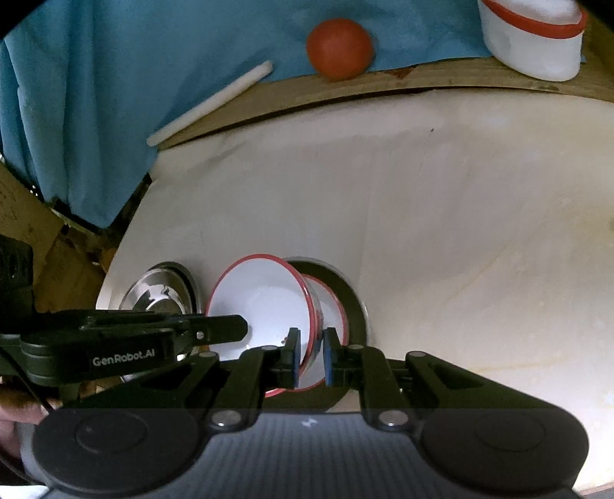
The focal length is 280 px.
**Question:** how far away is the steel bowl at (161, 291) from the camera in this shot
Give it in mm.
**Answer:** It's roughly 321 mm from the lens.

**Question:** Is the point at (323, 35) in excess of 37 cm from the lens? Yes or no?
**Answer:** No.

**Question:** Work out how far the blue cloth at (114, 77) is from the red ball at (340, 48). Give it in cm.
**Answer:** Best guess: 33.2 cm.

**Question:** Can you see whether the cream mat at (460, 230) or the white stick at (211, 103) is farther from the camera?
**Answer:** The white stick is the more distant one.

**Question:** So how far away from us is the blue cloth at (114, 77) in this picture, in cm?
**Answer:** I'd say 28.0 cm.

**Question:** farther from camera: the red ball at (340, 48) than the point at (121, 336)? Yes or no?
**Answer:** Yes.

